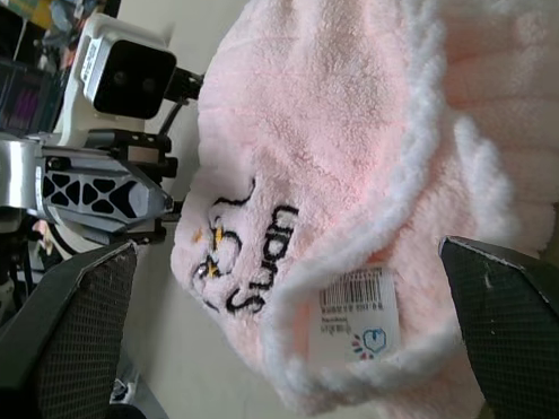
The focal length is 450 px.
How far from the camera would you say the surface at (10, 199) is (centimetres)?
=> That's 27.2cm.
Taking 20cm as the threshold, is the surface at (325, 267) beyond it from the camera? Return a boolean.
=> false
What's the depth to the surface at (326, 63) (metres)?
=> The camera is 0.139m from the surface at (326, 63).
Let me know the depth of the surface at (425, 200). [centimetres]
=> The surface at (425, 200) sits about 11.1cm away.
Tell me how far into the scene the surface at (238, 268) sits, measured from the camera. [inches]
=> Maybe 6.3in.
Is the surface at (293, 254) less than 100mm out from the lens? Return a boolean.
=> false
